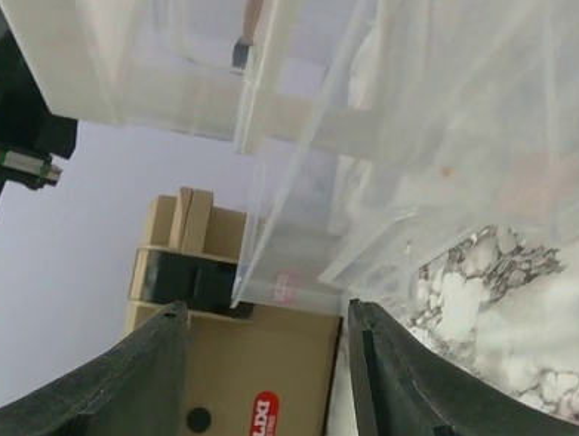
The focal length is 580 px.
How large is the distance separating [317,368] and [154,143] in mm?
424

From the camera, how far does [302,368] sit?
588mm

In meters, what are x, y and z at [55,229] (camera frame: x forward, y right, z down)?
(0.808, -0.326, 0.016)

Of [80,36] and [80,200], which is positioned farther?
[80,200]

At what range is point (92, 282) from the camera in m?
0.804

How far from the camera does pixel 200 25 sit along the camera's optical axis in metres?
0.198

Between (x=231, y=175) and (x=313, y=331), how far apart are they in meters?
0.328

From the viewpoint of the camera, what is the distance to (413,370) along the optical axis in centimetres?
9.5

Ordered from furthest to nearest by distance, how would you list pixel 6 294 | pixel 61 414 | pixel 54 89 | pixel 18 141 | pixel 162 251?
pixel 6 294
pixel 162 251
pixel 18 141
pixel 54 89
pixel 61 414

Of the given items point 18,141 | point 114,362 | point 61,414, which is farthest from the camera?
point 18,141

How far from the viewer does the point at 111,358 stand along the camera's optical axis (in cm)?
10.5

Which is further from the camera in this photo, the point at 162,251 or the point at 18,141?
the point at 162,251

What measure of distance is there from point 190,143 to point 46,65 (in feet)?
2.120

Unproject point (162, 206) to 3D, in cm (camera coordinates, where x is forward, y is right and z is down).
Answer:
(58.6, -12.8, -1.1)

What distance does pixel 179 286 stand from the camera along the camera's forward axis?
1.808 feet

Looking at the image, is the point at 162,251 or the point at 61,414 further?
the point at 162,251

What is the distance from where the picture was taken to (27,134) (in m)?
0.289

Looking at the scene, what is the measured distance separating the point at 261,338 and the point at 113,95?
0.386m

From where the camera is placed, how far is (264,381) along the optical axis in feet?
1.884

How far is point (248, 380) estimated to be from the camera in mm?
569

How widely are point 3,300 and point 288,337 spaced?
0.438 m

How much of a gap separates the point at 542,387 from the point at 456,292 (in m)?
0.106

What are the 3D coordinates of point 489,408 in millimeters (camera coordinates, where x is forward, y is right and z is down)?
(79, 28, 26)
